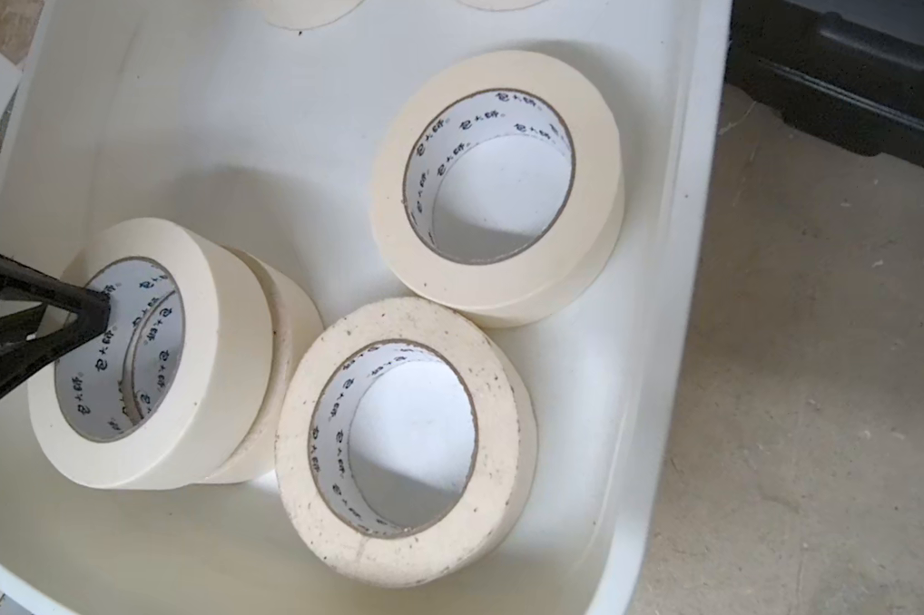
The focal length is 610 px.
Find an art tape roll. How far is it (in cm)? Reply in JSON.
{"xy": [495, 234], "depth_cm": 31.0}
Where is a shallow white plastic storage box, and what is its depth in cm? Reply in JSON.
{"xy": [198, 117], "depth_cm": 39.0}
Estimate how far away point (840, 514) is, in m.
0.24
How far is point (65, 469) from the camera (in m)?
0.28
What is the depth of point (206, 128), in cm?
38.9
